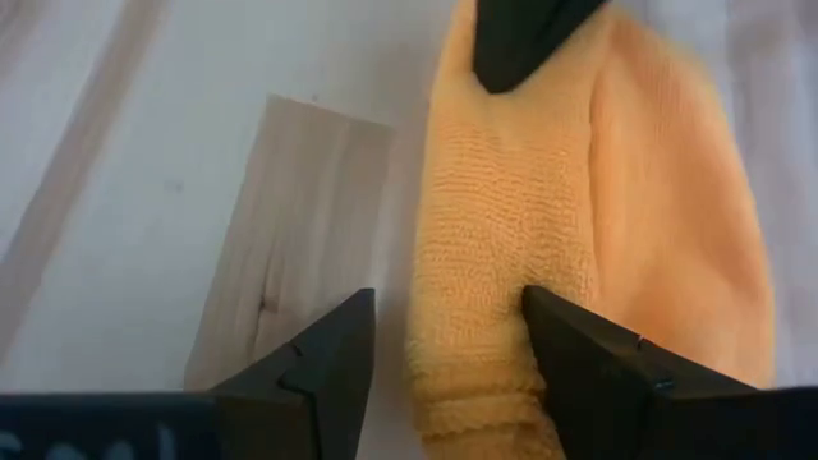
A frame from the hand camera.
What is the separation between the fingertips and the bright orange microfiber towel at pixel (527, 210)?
The fingertips are 3.3cm from the bright orange microfiber towel at pixel (527, 210).
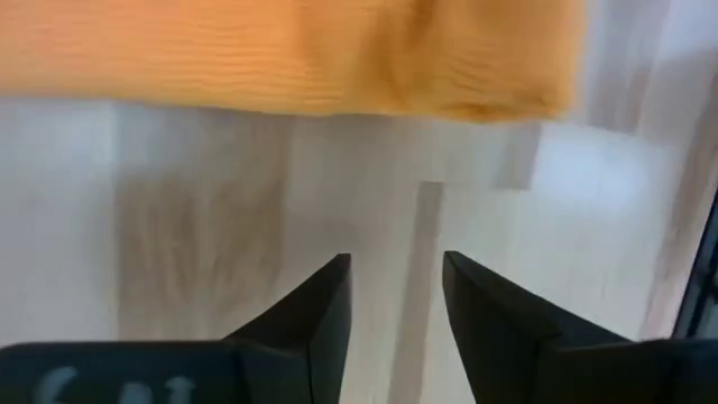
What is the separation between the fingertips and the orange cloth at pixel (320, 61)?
The fingertips are 6.2cm from the orange cloth at pixel (320, 61).
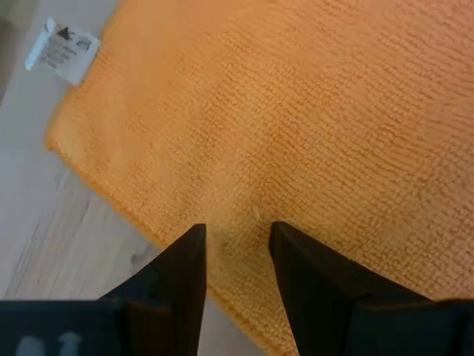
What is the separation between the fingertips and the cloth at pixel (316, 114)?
The fingertips are 4.9cm from the cloth at pixel (316, 114).
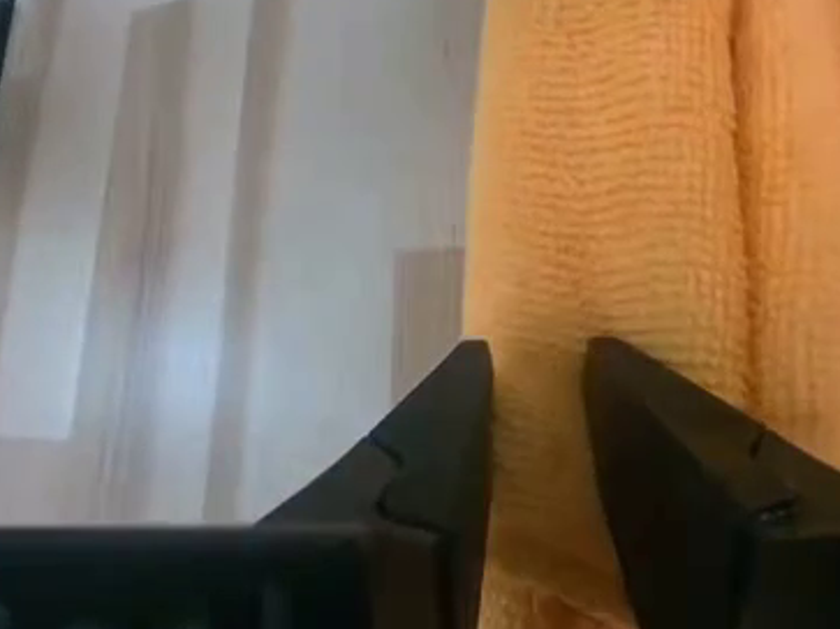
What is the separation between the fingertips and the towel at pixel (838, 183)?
The fingertips are 5.0cm from the towel at pixel (838, 183).
